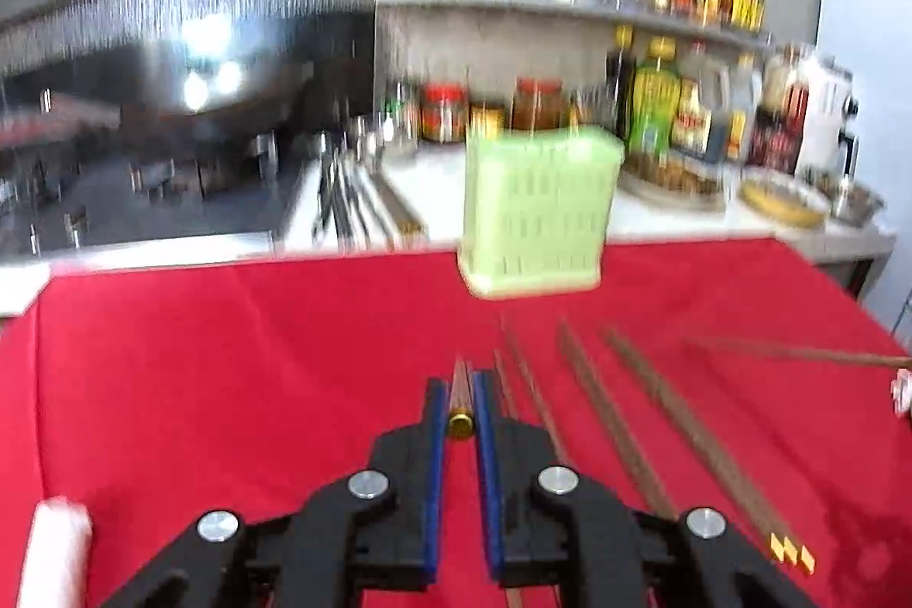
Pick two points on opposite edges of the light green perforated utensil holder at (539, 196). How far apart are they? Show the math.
Real size ~ 16.7 cm
Edge pixels: (533, 293), (547, 132)
Size in the image = sqrt((547 - 533)**2 + (293 - 132)**2) = 162 px
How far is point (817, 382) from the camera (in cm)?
34.0
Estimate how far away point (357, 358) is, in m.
0.364
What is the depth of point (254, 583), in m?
0.062
